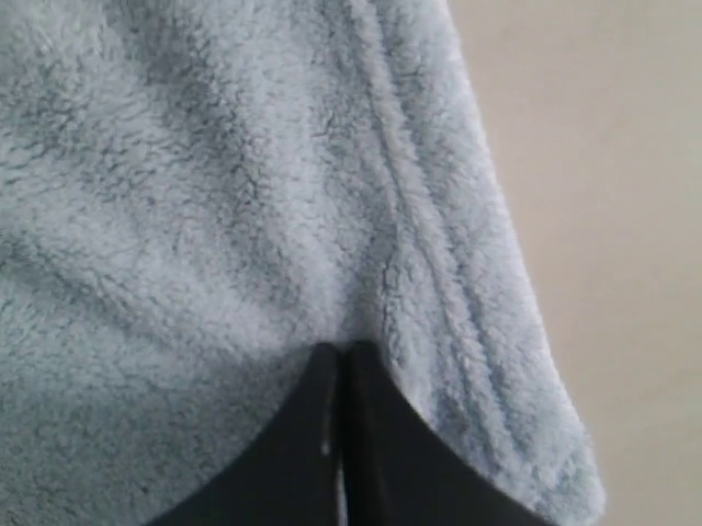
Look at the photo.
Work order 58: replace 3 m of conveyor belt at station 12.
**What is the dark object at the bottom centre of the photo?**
The gripper's fingers

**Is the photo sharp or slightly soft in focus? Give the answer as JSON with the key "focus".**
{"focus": "slightly soft"}

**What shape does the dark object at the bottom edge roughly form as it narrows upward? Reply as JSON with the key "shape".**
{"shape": "triangle"}

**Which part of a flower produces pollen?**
The anther

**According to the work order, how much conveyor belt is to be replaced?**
The work order calls for 3 m of conveyor belt to be replaced.

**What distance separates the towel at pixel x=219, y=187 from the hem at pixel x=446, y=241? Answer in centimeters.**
They're about 4.7 centimeters apart.

